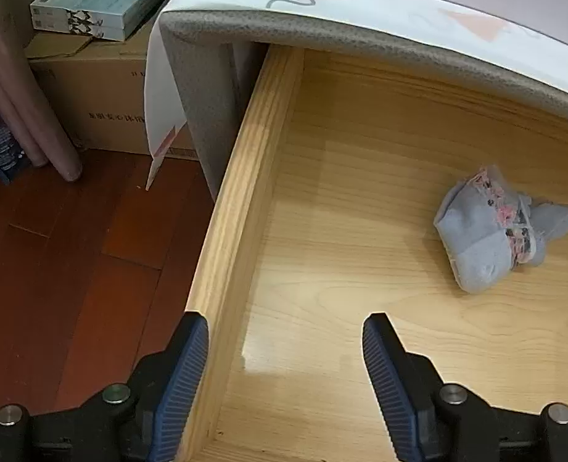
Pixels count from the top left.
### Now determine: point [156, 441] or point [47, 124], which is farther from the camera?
point [47, 124]

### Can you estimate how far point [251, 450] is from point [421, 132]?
25.2 cm

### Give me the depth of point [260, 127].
18.3 cm

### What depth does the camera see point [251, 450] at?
18.5 cm

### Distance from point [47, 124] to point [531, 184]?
59.7 cm

